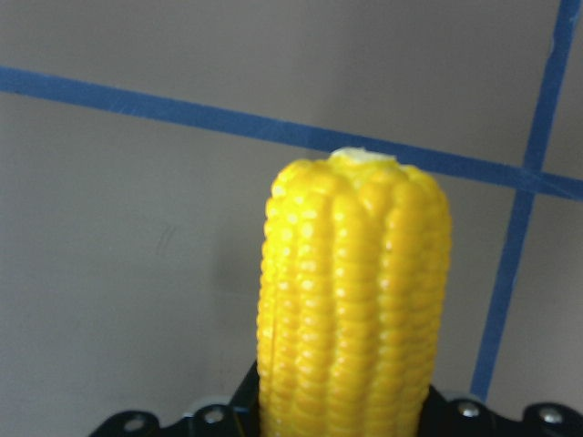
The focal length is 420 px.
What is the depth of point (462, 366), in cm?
19.4
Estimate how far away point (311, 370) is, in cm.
9.8
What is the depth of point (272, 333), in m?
0.103
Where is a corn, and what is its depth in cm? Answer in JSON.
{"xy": [355, 264], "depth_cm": 9.2}
